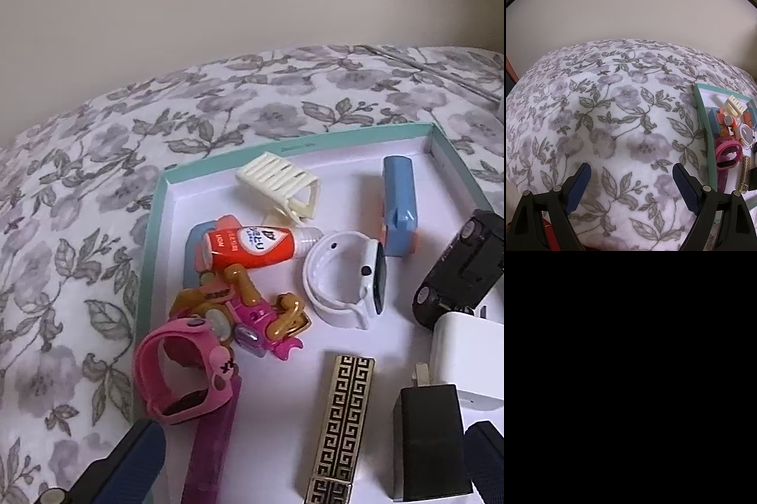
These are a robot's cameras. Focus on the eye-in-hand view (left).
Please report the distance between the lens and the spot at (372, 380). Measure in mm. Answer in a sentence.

The z-distance from the camera to the spot at (372, 380) is 174 mm.

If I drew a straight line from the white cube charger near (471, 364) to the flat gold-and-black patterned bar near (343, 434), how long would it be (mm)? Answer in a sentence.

The actual distance between the white cube charger near (471, 364) and the flat gold-and-black patterned bar near (343, 434) is close to 70 mm.

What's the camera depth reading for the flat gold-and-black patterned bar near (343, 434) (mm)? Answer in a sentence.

The depth of the flat gold-and-black patterned bar near (343, 434) is 147 mm.

